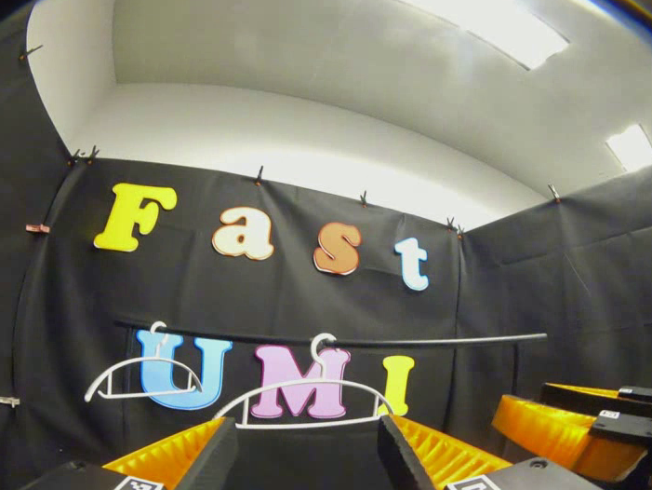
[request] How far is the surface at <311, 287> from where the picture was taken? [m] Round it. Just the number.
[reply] 1.11
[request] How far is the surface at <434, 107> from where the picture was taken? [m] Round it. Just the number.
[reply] 2.26
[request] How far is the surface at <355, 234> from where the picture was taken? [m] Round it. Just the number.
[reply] 1.30
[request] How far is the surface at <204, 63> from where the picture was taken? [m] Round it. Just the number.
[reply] 1.97
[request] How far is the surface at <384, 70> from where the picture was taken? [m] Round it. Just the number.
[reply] 2.00
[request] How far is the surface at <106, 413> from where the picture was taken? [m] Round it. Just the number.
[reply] 0.64
